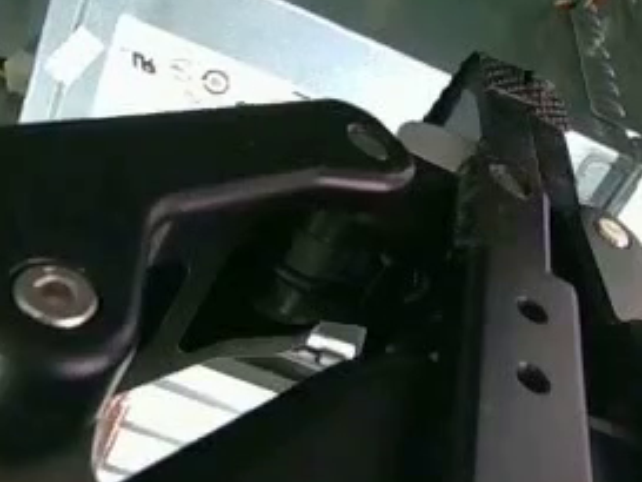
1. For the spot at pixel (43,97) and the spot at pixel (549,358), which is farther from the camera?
The spot at pixel (43,97) is the more distant one.
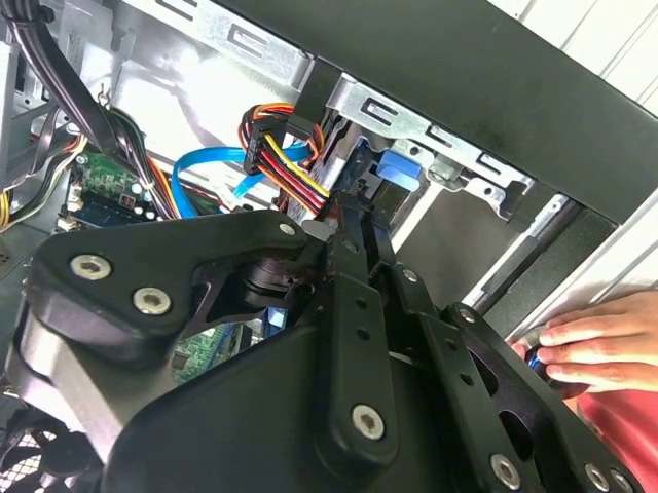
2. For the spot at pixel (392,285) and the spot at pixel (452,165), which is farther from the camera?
The spot at pixel (452,165) is the more distant one.
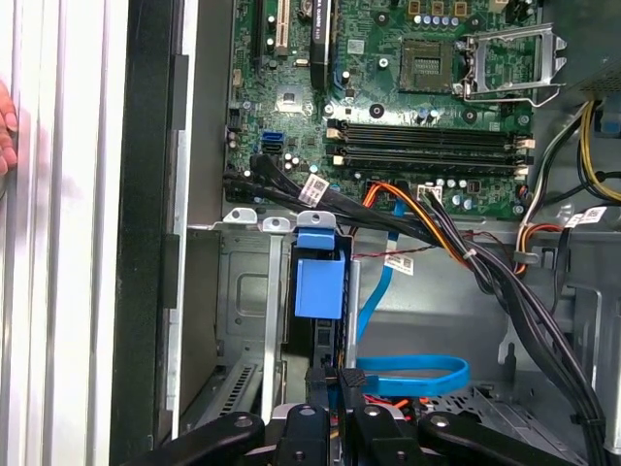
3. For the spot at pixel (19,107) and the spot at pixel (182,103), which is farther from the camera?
The spot at pixel (19,107) is the more distant one.
